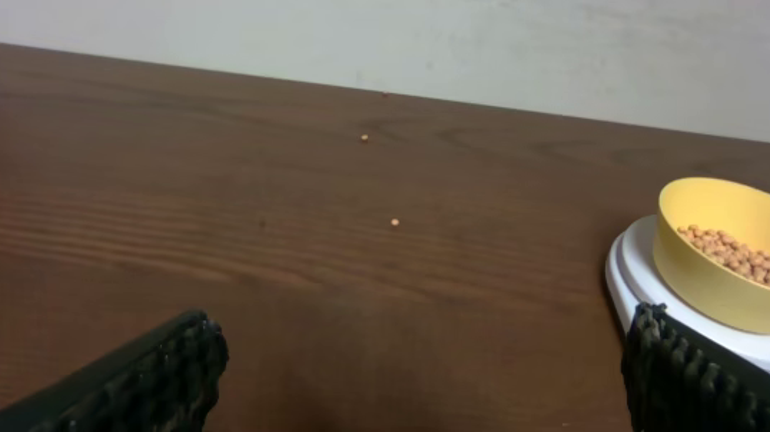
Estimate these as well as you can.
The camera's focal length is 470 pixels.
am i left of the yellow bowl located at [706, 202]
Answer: Yes
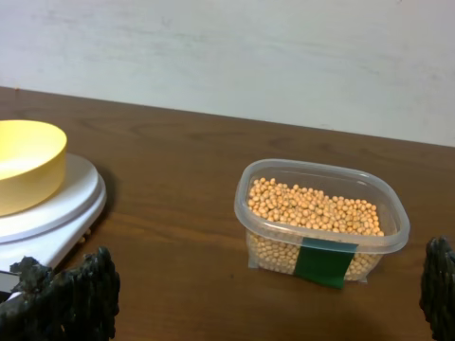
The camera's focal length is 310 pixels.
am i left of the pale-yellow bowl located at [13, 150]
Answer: No
